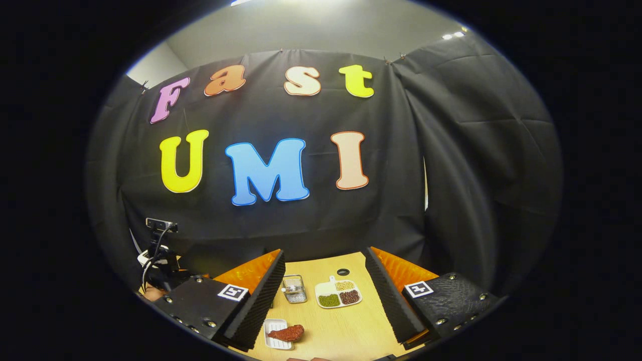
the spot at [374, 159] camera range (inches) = 29.0
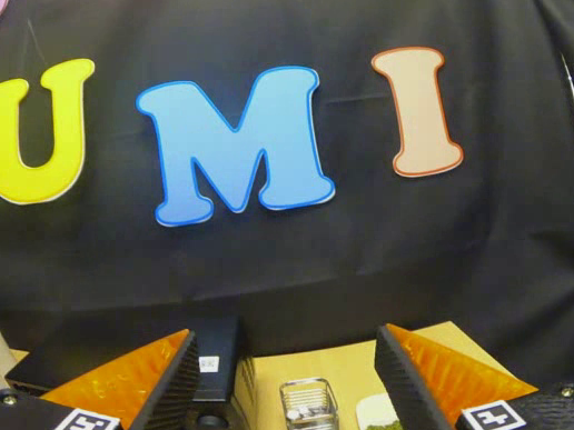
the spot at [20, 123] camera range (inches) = 22.8
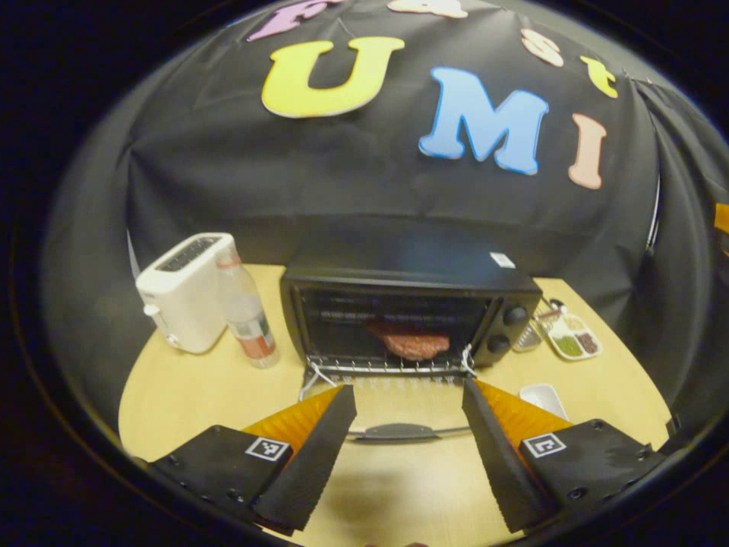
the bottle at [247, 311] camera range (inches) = 12.4
